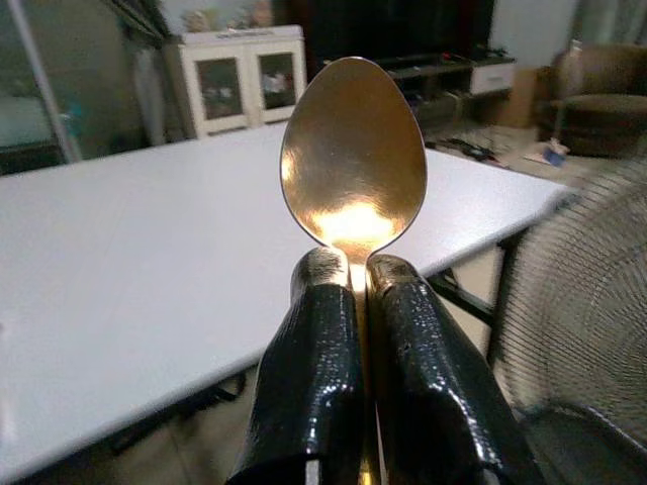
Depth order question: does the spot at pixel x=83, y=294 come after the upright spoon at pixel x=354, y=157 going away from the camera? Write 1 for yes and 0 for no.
1
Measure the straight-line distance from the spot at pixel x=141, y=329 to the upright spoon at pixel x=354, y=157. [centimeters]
26.8 cm.
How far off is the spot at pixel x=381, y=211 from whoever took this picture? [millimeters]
118 mm.
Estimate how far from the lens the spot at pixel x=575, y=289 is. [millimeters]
414 mm.
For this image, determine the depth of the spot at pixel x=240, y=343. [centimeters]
30.0 cm.
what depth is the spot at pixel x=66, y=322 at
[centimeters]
33.2 cm.
